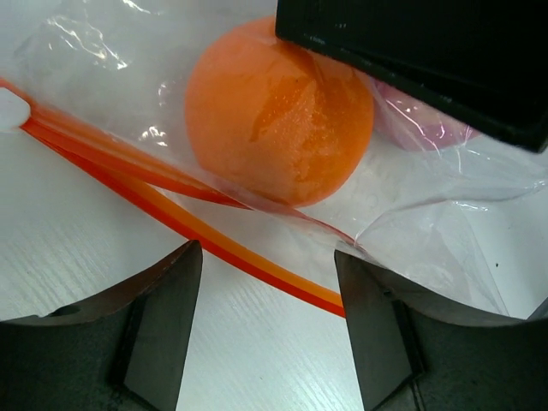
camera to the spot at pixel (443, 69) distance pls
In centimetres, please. Its depth is about 7.6 cm.
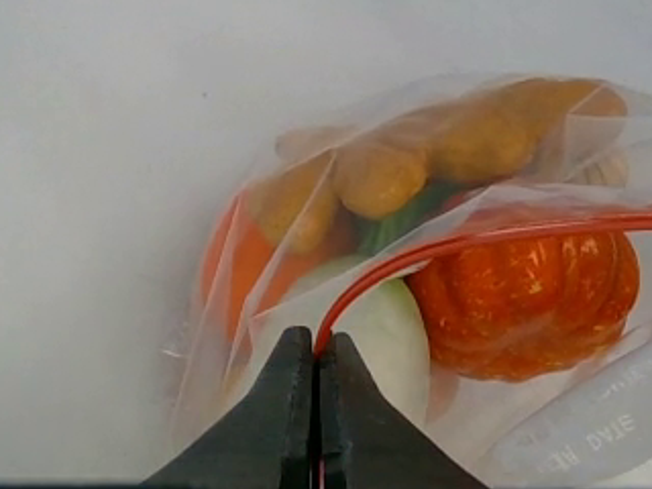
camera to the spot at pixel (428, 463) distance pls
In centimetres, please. Its depth is about 8.5 cm.
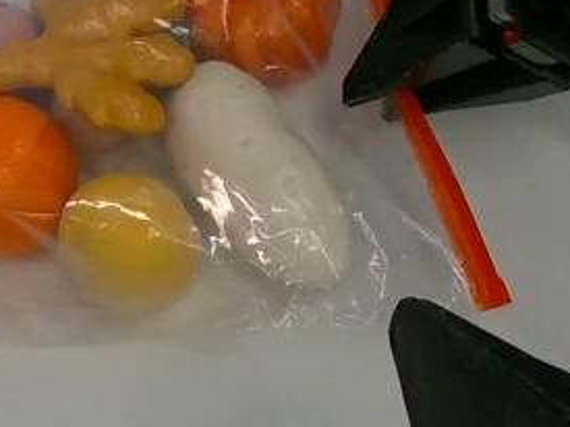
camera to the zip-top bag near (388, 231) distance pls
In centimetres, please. Its depth is about 39.2 cm.
